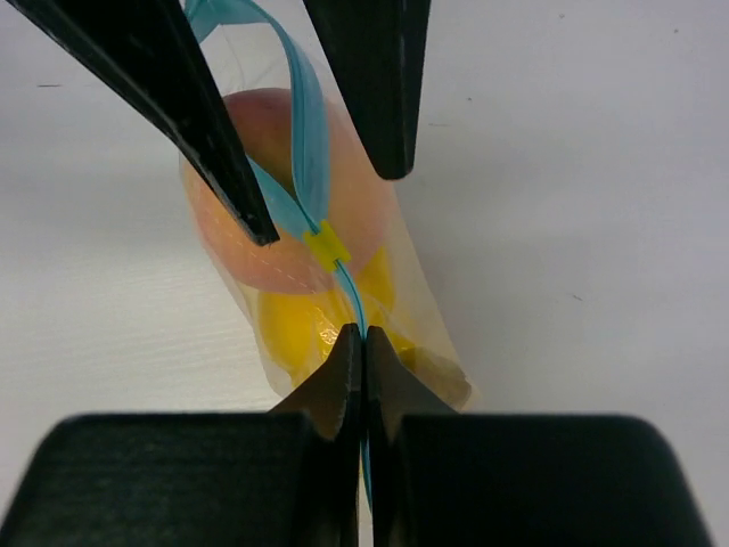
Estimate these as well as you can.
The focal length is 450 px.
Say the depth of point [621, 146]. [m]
0.323 metres

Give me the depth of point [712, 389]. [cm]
29.2 centimetres

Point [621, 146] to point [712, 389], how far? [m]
0.178 metres

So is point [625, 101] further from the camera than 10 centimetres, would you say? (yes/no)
yes

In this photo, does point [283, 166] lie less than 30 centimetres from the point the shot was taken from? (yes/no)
yes

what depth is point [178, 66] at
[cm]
6.5 centimetres

